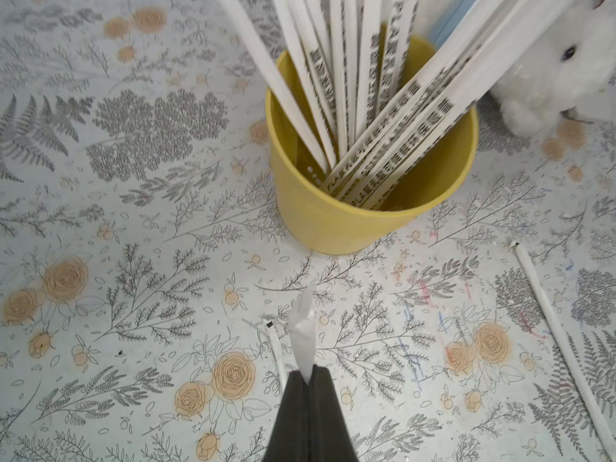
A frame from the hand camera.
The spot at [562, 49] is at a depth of twenty-six centimetres.
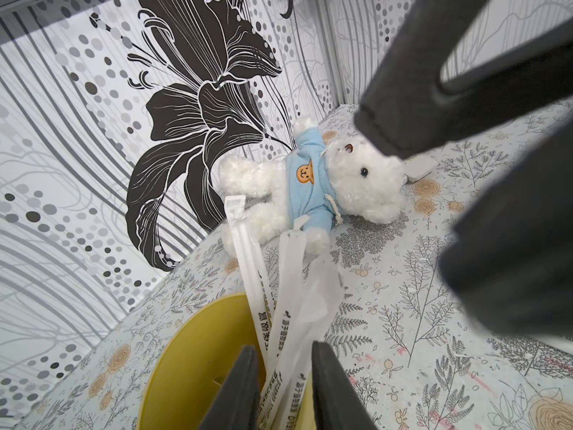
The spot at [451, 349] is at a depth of twenty-five centimetres.
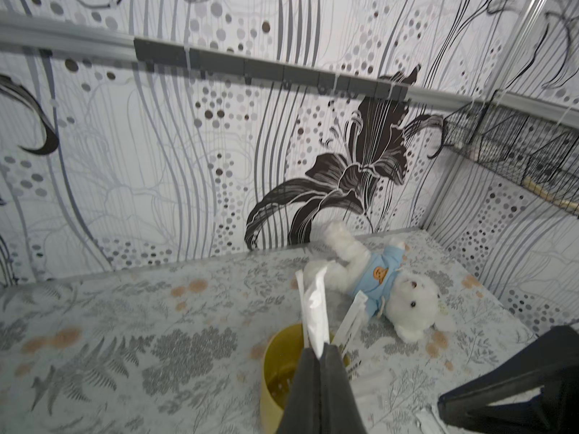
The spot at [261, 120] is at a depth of fifty-three centimetres.
